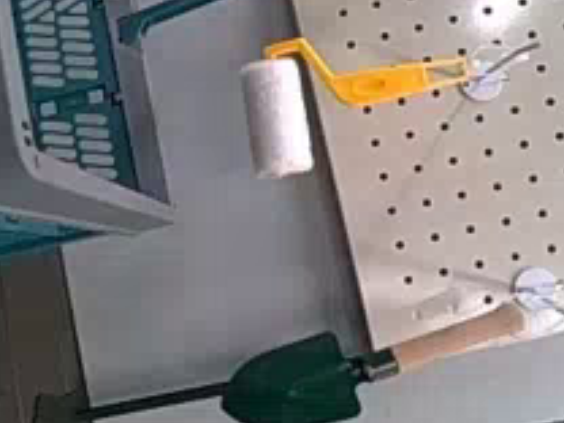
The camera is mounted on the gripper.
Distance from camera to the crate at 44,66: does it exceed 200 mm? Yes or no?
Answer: Yes
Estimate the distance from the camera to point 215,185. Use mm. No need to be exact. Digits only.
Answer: 533
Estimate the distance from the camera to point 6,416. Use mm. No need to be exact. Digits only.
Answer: 400
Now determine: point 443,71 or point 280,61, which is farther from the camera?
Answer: point 443,71
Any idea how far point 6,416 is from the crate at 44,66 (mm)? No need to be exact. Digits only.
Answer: 245
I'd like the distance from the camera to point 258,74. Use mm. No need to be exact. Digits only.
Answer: 412
